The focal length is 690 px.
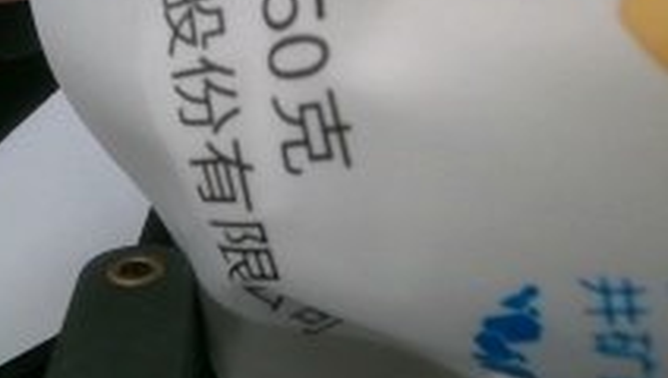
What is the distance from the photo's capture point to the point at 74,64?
2.71 inches

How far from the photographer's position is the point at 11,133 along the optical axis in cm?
40.6

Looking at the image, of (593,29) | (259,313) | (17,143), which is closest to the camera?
(593,29)

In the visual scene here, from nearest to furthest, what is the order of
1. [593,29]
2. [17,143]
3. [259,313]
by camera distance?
[593,29], [259,313], [17,143]

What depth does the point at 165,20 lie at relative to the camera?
0.058 meters

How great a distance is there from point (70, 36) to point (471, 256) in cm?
4.5

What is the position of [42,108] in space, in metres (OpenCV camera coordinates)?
(-0.178, -0.049, 0.402)

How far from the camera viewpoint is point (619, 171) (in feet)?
0.155

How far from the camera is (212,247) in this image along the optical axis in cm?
6.7

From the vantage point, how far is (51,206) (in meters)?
0.325

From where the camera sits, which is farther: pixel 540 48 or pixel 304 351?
pixel 304 351

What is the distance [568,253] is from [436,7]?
0.79 inches

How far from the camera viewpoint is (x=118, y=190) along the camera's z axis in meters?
0.303

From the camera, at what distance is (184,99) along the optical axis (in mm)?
59

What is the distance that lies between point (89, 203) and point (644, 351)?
288 millimetres

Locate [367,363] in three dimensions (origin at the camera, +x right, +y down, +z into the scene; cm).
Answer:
(0.3, 1.9, 7.6)

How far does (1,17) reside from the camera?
0.393ft

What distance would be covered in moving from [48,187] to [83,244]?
0.064 m

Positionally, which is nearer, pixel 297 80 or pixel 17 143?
pixel 297 80

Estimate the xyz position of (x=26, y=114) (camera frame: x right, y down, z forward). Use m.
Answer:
(-0.193, -0.046, 0.413)

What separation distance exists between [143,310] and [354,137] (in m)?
0.036
